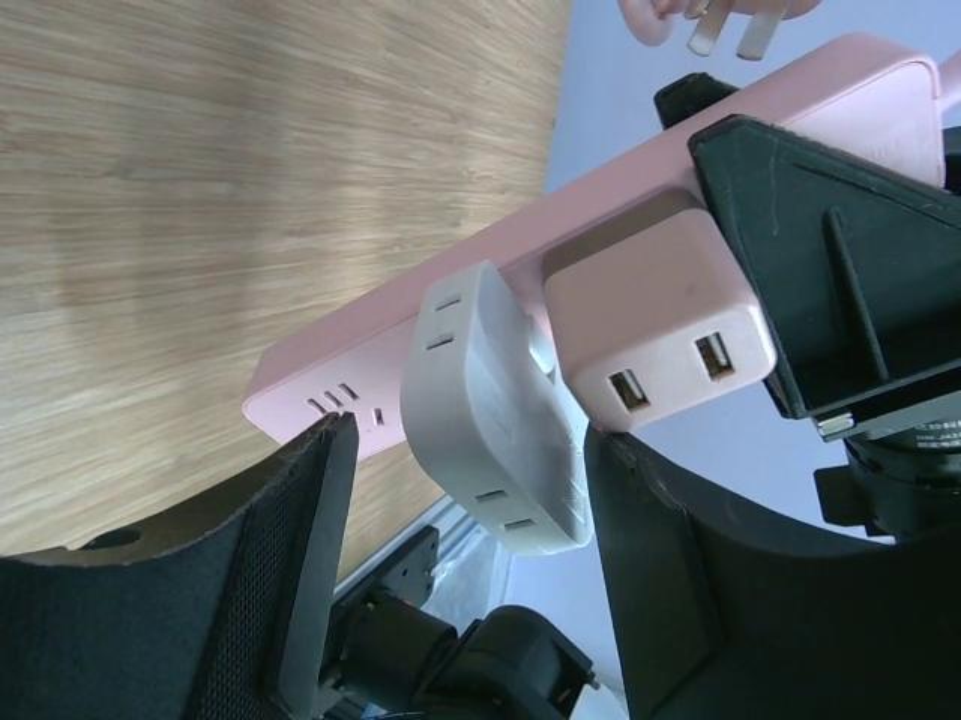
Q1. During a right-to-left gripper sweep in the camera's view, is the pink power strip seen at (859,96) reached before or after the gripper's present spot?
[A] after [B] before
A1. B

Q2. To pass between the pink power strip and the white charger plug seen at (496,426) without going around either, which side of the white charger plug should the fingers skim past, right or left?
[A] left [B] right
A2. B

